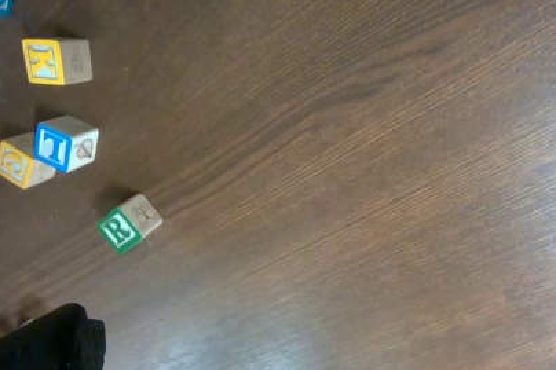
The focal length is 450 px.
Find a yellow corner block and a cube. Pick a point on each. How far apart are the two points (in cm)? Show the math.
Yellow corner block: at (41, 48), depth ≈ 30.5 cm
Cube: at (130, 223), depth ≈ 33.7 cm
Gap in the image plane ≈ 13.3 cm
Depth gap = 33.7 - 30.5 = 3.2 cm
Straight-line distance = sqrt(gap in the image plane^2 + depth gap^2) = sqrt(13.3^2 + 3.2^2) = 13.7 cm
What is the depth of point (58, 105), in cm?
35.3
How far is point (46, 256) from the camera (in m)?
0.409
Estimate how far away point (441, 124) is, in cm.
29.1
